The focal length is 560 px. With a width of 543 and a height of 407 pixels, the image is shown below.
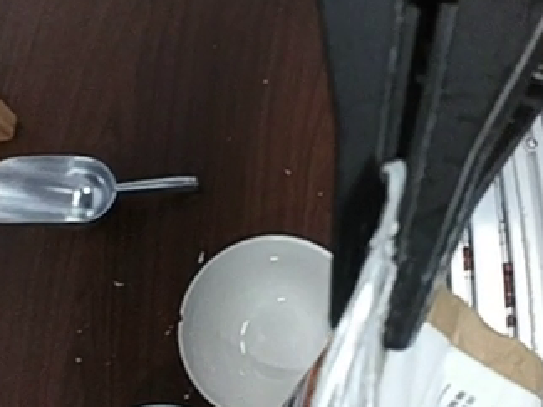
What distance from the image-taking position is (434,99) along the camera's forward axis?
79mm

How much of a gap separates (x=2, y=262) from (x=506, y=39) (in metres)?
0.46

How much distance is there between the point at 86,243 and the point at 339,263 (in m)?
0.39

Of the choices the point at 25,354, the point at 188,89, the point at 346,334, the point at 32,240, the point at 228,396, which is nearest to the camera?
the point at 346,334

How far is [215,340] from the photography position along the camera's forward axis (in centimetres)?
36.0

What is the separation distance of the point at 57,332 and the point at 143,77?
233 mm

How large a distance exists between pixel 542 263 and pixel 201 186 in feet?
0.88

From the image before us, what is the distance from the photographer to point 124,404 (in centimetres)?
38.7

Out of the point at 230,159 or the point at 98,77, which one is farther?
the point at 98,77

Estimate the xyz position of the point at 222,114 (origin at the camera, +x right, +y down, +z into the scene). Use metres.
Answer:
(-0.042, -0.074, 0.468)

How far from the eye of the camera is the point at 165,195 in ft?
1.47

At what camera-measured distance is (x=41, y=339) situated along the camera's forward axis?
1.358 ft

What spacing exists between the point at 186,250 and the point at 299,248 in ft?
0.34

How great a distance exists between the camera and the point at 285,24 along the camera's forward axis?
19.56 inches

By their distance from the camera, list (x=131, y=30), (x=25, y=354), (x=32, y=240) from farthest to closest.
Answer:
1. (x=131, y=30)
2. (x=32, y=240)
3. (x=25, y=354)

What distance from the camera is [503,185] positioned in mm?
410

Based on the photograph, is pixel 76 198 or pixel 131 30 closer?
pixel 76 198

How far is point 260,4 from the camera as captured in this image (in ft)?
1.67

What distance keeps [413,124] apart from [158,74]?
43.6 centimetres

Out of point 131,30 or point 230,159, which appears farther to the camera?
point 131,30

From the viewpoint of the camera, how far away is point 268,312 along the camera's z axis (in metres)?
0.38

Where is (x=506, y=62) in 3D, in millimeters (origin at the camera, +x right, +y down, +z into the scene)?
(34, -20, 75)

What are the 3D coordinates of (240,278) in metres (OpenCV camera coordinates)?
(-0.020, 0.049, 0.368)
